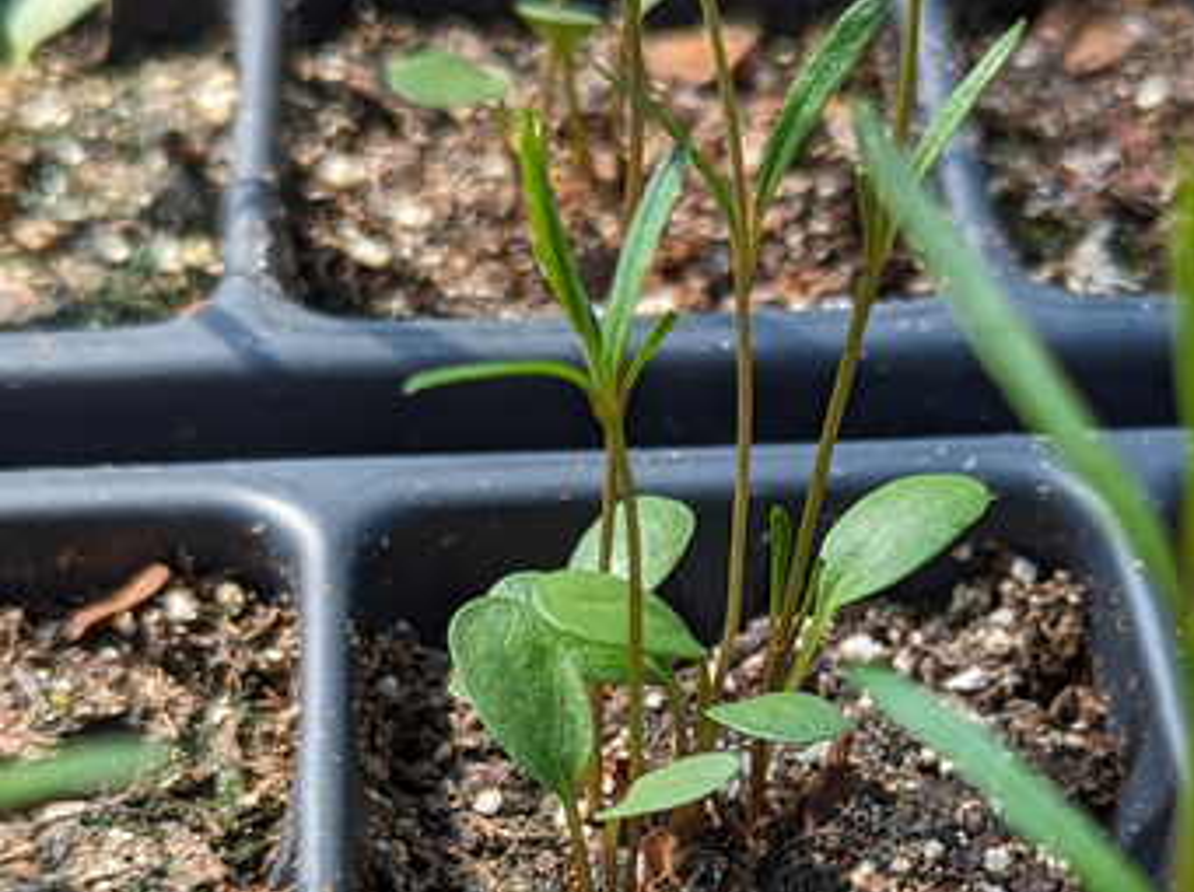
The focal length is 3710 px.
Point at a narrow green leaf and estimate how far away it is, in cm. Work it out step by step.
Location: (1017, 355)
Edge pixels: (856, 110), (1174, 603)
Apparent size = √((1174 − 856)² + (603 − 110)²) = 587 px
True size ≈ 2.7 cm
Distance = focal length × true size ÷ apparent size = 3710 × 2.7 ÷ 587 = 17.1 cm
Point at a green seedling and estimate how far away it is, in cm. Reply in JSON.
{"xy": [744, 208], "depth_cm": 22.4}
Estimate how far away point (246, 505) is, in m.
0.260
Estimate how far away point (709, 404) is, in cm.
27.2
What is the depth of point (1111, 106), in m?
0.311
